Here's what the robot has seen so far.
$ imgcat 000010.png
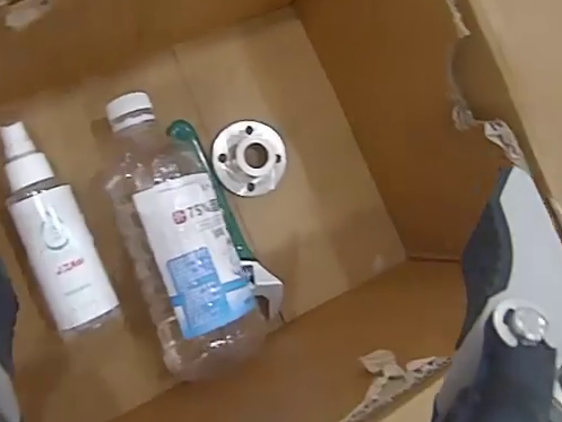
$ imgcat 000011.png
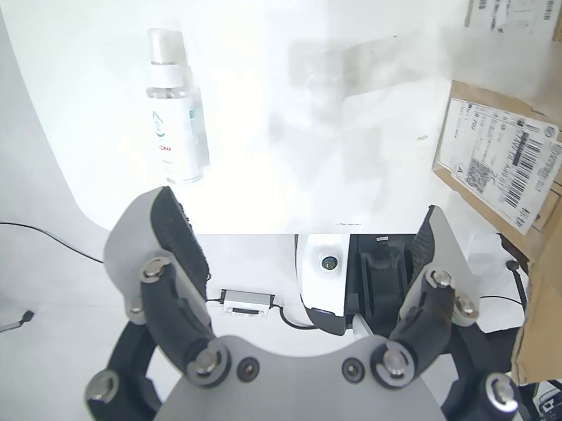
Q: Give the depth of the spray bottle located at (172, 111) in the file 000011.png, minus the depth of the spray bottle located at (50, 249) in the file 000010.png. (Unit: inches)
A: -3.9 inches
